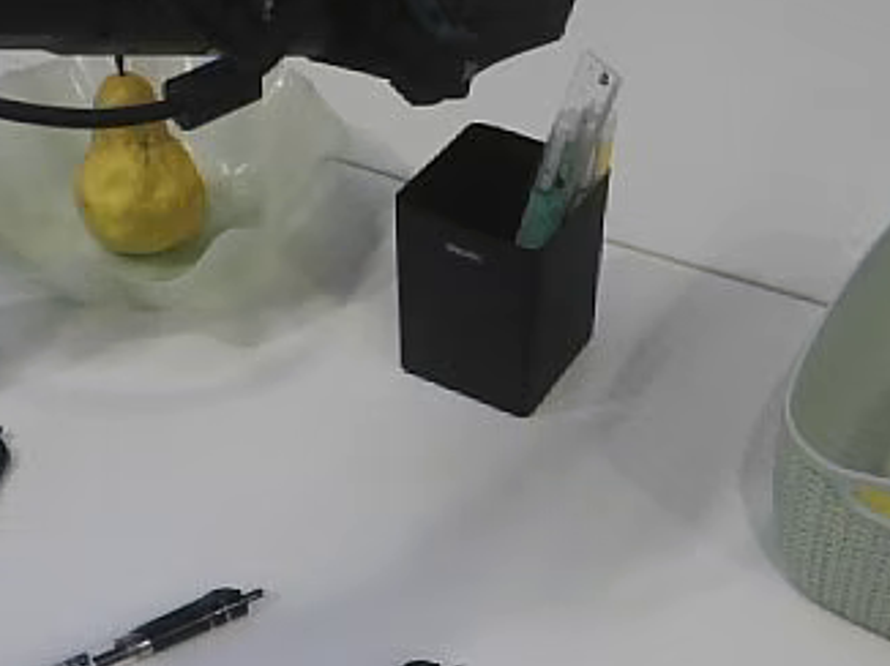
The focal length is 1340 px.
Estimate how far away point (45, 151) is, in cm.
75.7
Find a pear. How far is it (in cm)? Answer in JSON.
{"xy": [140, 186], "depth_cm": 69.1}
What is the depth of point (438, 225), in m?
0.588
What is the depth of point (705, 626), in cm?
56.0
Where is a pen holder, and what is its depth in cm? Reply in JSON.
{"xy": [498, 312], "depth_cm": 60.4}
